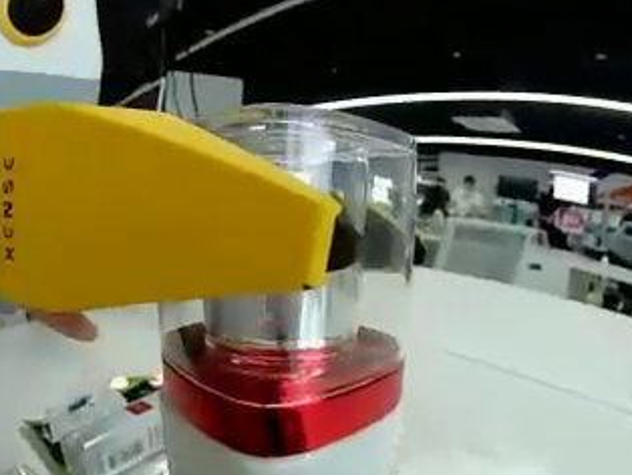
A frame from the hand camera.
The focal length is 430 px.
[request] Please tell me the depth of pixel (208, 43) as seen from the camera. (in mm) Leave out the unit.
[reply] 4202
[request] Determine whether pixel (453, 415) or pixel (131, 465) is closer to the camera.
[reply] pixel (131, 465)
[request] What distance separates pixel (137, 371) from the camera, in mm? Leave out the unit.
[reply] 364
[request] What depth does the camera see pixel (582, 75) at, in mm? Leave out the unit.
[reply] 3694
